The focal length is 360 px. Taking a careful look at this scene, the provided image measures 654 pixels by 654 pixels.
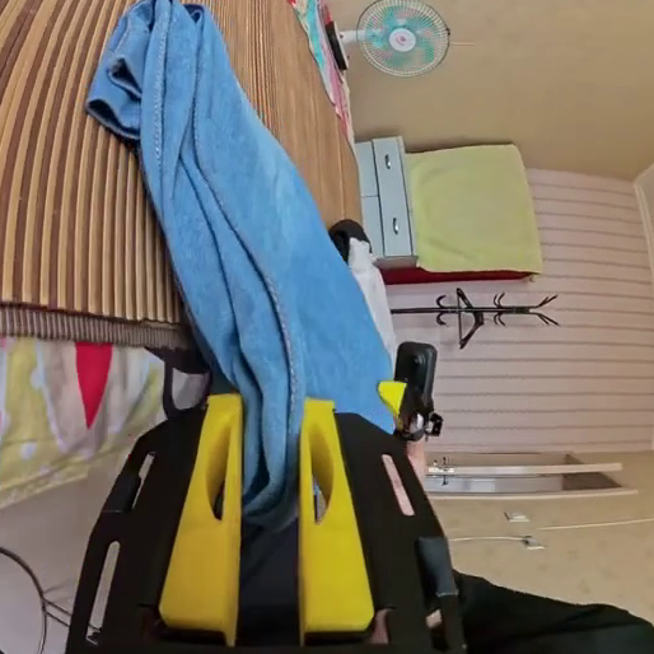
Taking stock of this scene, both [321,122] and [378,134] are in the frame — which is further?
[378,134]

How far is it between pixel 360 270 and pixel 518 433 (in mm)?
2591

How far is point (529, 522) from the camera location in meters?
1.557

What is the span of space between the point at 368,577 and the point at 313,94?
1020 millimetres

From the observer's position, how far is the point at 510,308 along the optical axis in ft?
8.783

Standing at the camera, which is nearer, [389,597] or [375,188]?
[389,597]

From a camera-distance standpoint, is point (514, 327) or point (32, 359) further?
point (514, 327)

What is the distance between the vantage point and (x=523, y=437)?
8.912ft

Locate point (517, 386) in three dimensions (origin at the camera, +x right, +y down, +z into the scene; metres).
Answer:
(1.586, 0.419, 2.765)

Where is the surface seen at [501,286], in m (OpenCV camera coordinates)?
(1.421, -0.370, 2.808)

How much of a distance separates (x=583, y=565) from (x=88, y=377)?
1829mm

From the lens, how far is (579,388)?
265.0 cm

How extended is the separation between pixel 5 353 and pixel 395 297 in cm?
293.6

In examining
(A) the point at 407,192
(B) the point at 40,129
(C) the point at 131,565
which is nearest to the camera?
(C) the point at 131,565

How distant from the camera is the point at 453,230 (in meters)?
2.564

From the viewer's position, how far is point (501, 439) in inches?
108.61

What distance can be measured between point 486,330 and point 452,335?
290 mm

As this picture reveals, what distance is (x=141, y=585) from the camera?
52 millimetres

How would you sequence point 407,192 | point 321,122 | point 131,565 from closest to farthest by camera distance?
point 131,565, point 321,122, point 407,192

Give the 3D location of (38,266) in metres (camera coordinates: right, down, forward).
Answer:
(-0.128, -0.035, 0.131)

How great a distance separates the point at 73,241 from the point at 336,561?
7.25 inches

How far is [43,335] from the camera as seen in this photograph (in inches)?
5.38

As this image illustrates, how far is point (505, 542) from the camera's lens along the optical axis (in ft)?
4.602
